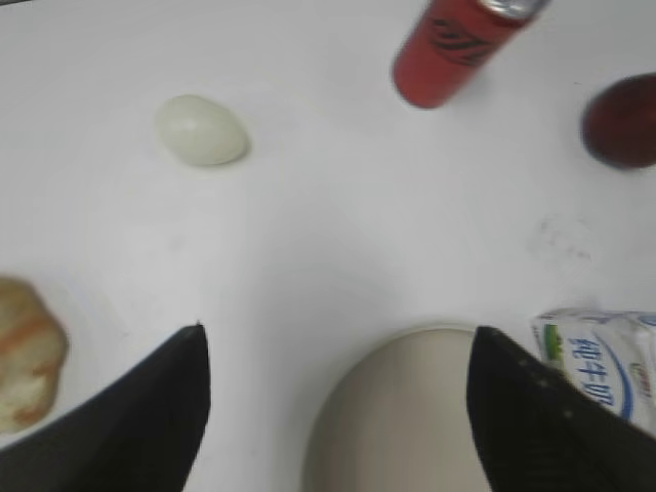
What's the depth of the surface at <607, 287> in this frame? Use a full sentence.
The distance between the lens and the surface at <607, 287> is 43.4 centimeters.
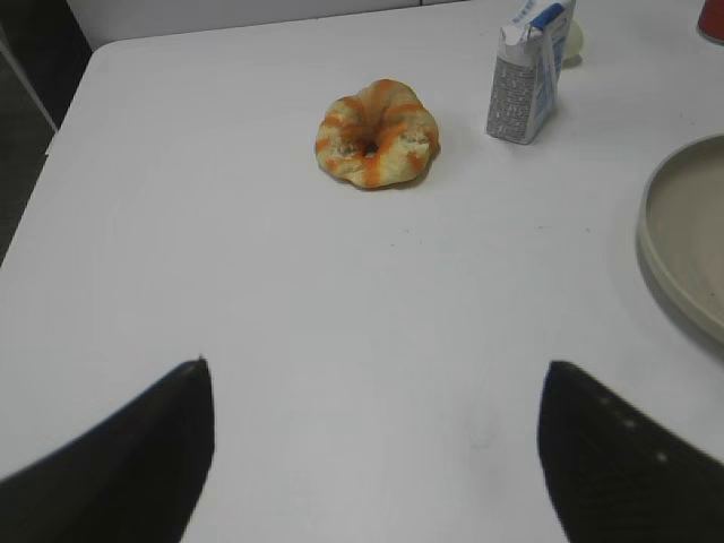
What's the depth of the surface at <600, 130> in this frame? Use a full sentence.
The distance between the lens and the surface at <600, 130> is 51.0 centimeters.
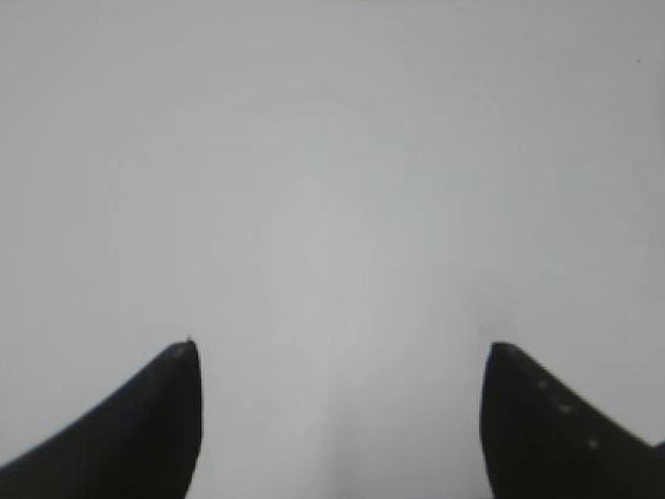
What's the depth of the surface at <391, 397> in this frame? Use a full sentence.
The distance between the lens and the surface at <391, 397> is 32.0 centimeters.
